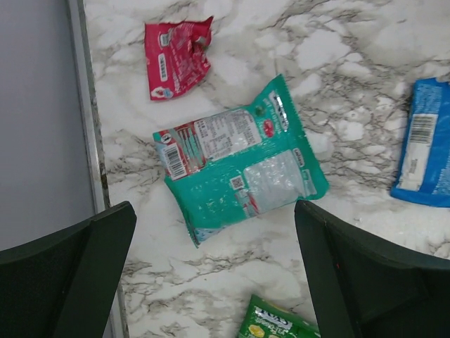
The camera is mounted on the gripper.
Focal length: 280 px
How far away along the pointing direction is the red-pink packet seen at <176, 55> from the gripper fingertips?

About 20.7 cm

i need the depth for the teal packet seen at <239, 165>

About 27.8 cm

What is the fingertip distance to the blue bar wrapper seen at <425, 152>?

About 26.0 cm

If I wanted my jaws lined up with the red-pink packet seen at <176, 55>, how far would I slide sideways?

Left 4.7 cm

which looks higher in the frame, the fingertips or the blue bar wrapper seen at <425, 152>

The blue bar wrapper seen at <425, 152>

